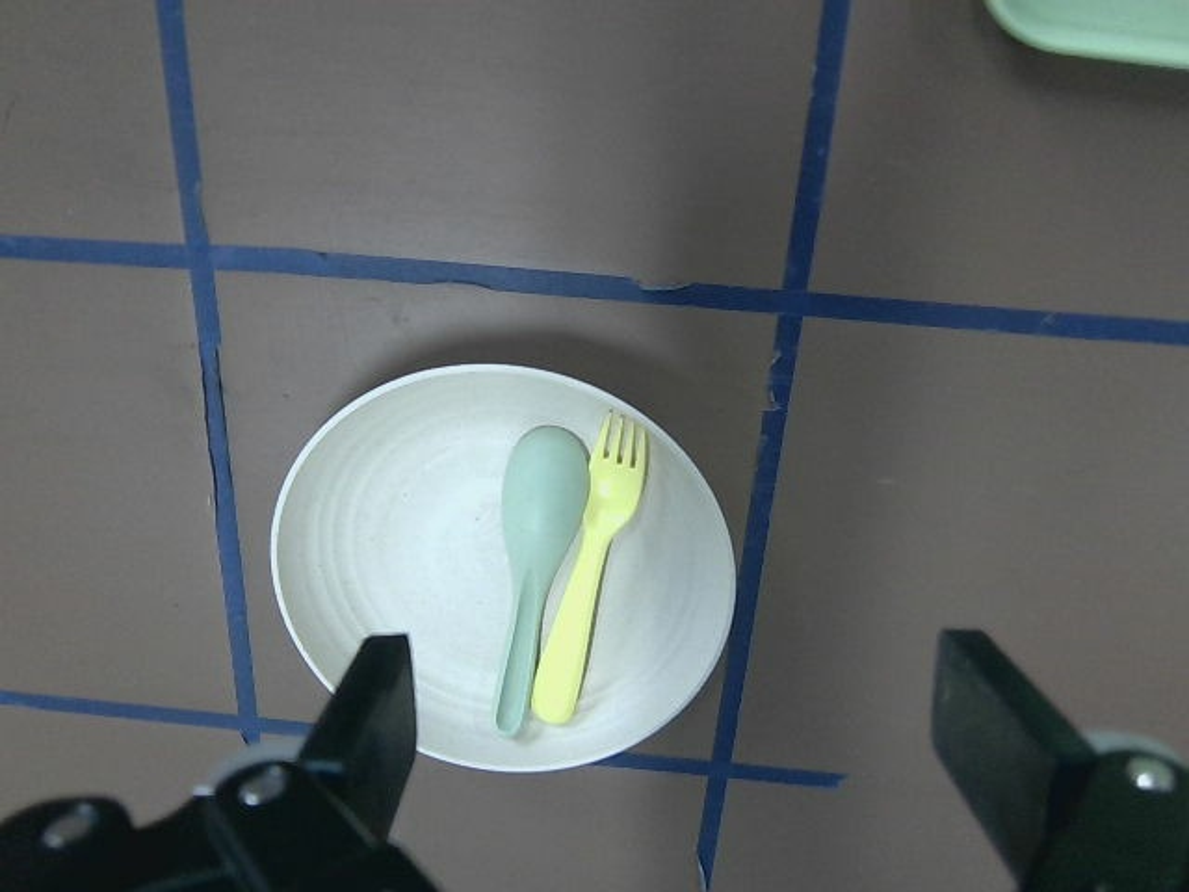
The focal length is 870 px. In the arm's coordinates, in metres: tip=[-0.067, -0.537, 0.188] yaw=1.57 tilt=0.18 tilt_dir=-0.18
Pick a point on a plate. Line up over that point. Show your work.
Plate: at (385, 519)
Spot straight below the gripper: (664, 345)
Offset right in the image ≈ -0.124 m
Offset up in the image ≈ -0.077 m
Image right, in the arm's axes = (cos(yaw), sin(yaw)) = (cos(1.57), sin(1.57)) = (0.001, 1.000)
Image up, in the arm's axes = (-sin(yaw), cos(yaw)) = (-1.000, 0.001)
Move = offset right × image right + offset up × image up = -0.124 × (0.001, 1.000) + (-0.077) × (-1.000, 0.001) = (0.077, -0.124) m
Target = tip + move = (-0.067, -0.537) + (0.077, -0.124) = (0.010, -0.661) m
Distance to move = √(0.077² + (-0.124)²) = 0.146 m
Lined up before the move (within 0.02 m)? 0.146 ≥ 0.02, so no
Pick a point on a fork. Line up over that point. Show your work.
Fork: at (621, 450)
Spot straight below the gripper: (664, 345)
Offset right in the image ≈ -0.018 m
Offset up in the image ≈ -0.042 m
Image right, in the arm's axes = (cos(yaw), sin(yaw)) = (cos(1.57), sin(1.57)) = (0.001, 1.000)
Image up, in the arm's axes = (-sin(yaw), cos(yaw)) = (-1.000, 0.001)
Move = offset right × image right + offset up × image up = -0.018 × (0.001, 1.000) + (-0.042) × (-1.000, 0.001) = (0.042, -0.018) m
Target = tip + move = (-0.067, -0.537) + (0.042, -0.018) = (-0.025, -0.555) m
Distance to move = √(0.042² + (-0.018)²) = 0.046 m
Lined up before the move (within 0.02 m)? 0.046 ≥ 0.02, so no
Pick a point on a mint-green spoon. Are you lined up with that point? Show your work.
Mint-green spoon: at (547, 478)
Spot straight below the gripper: (664, 345)
Offset right in the image ≈ -0.049 m
Offset up in the image ≈ -0.052 m
Image right, in the arm's axes = (cos(yaw), sin(yaw)) = (cos(1.57), sin(1.57)) = (0.001, 1.000)
Image up, in the arm's axes = (-sin(yaw), cos(yaw)) = (-1.000, 0.001)
Move = offset right × image right + offset up × image up = -0.049 × (0.001, 1.000) + (-0.052) × (-1.000, 0.001) = (0.052, -0.049) m
Target = tip + move = (-0.067, -0.537) + (0.052, -0.049) = (-0.015, -0.586) m
Distance to move = √(0.052² + (-0.049)²) = 0.071 m
Lined up (within 0.02 m)? 0.071 ≥ 0.02, so no
